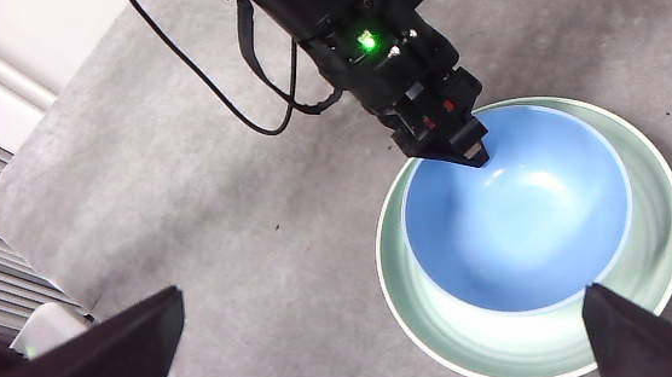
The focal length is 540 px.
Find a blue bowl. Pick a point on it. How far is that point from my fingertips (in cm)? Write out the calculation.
Where the fingertips would meet: pixel (387, 302), depth ≈ 12.3 cm
Blue bowl: pixel (511, 233), depth ≈ 37.1 cm
Ahead = object depth - fingertip depth = 37.1 - 12.3 = 24.8 cm
Right of the fingertips ≈ 8.7 cm
Down from the fingertips ≈ 1.3 cm
Total distance = √(ahead² + right² + down²) = √(24.8² + 8.7² + 1.3²) = 26.3 cm
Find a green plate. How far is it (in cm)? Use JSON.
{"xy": [527, 348], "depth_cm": 33.7}
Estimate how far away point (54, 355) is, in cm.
9.0
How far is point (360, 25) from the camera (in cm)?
27.4
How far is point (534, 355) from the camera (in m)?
0.33
